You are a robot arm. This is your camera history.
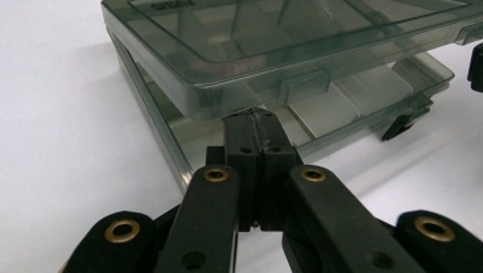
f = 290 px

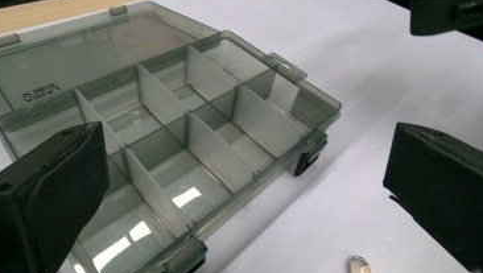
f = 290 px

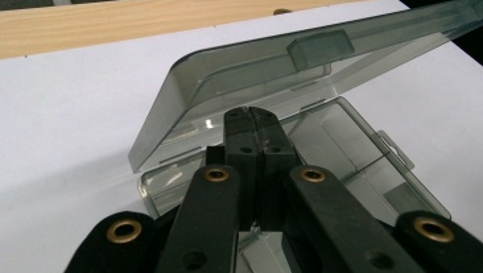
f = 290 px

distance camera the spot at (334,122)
26.6cm.
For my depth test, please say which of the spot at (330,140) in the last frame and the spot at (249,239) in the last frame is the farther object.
The spot at (330,140) in the last frame.
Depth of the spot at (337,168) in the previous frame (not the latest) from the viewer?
23.6cm.
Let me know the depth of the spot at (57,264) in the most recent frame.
17.2cm.
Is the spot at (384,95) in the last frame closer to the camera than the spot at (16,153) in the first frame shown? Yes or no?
No.
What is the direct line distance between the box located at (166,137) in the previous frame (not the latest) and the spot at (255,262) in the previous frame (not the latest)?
9.7cm.
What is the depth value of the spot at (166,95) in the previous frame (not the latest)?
20.4cm.
